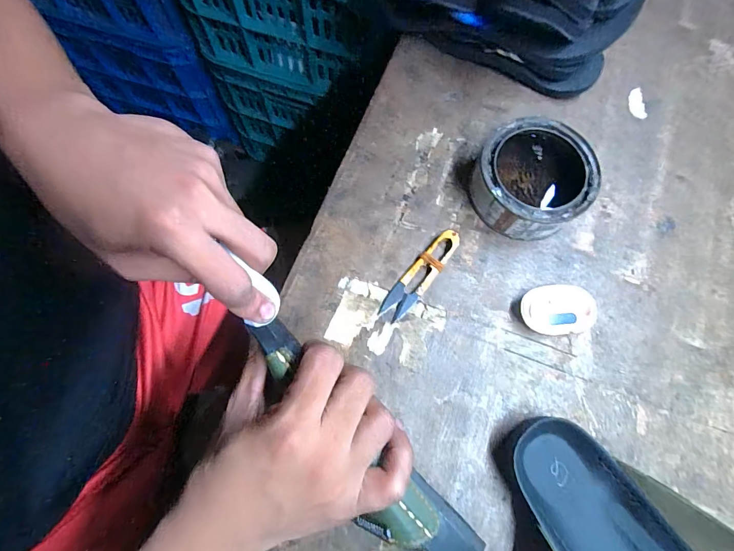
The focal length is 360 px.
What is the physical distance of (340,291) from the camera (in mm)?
328

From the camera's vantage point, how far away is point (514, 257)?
0.344m

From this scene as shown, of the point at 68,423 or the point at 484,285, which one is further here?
the point at 68,423

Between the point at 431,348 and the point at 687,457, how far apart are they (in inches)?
8.75

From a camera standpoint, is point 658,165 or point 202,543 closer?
point 202,543

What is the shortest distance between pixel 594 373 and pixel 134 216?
1.167ft

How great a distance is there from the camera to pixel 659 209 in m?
0.359

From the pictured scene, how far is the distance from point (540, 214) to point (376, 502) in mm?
255

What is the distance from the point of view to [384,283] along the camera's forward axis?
332 mm

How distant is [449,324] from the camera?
324 mm

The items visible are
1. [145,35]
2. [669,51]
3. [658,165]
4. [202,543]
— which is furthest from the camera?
[145,35]

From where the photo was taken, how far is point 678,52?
0.414 metres

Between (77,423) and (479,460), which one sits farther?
(77,423)

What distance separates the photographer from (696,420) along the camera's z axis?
1.001ft

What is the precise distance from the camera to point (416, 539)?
0.211 m

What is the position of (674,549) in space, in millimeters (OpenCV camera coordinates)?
(221, 196, 261)

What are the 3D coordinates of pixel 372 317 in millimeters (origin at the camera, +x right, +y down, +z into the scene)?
(5, 37, 322)

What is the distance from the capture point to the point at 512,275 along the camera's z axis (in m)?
0.339

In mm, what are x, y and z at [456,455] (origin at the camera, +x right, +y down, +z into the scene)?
(72, 145, 292)

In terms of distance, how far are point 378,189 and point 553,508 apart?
29.9 cm

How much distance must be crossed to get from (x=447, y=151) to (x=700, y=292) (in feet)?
0.884

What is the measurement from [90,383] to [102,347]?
0.039 m

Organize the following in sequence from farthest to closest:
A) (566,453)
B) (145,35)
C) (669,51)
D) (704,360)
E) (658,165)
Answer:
(145,35), (669,51), (658,165), (704,360), (566,453)
